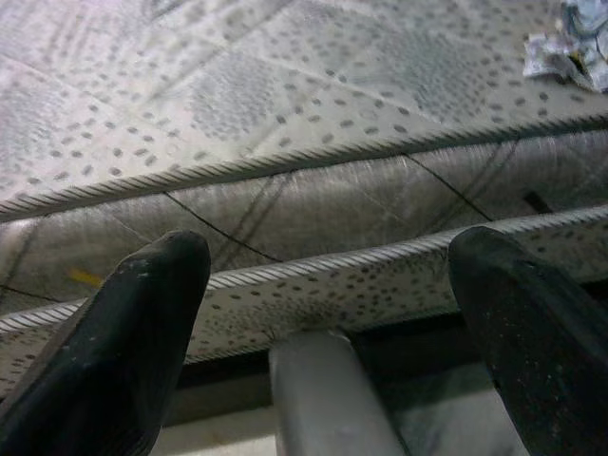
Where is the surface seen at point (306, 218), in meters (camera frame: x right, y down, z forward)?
(0.000, -0.007, 0.235)

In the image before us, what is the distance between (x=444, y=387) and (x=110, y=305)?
567 millimetres

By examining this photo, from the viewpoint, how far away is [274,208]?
0.758 feet

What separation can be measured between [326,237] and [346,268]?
0.03 metres

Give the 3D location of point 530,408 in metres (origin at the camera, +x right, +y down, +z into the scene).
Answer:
(0.040, 0.032, 0.068)

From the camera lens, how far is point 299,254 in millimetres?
250

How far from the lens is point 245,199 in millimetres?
229

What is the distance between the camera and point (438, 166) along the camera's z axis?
233mm

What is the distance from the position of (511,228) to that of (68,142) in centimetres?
30.4

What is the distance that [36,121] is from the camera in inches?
10.82

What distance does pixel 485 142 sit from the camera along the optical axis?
234 millimetres

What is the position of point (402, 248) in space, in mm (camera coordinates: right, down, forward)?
(63, 13, 257)

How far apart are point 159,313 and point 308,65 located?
26.1 cm

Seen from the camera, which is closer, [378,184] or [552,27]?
[378,184]

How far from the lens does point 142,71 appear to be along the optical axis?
0.30 metres

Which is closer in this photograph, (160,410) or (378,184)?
(160,410)

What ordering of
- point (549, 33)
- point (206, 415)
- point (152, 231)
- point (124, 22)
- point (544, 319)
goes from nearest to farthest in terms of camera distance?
point (544, 319) < point (152, 231) < point (549, 33) < point (124, 22) < point (206, 415)

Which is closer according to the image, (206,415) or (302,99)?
(302,99)

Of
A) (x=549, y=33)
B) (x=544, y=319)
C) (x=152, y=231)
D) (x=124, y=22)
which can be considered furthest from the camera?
(x=124, y=22)

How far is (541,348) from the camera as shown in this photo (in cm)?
6.3

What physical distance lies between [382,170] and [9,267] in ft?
0.75

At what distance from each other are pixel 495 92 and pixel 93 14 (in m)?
0.36

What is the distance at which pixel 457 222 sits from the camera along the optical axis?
0.833 feet
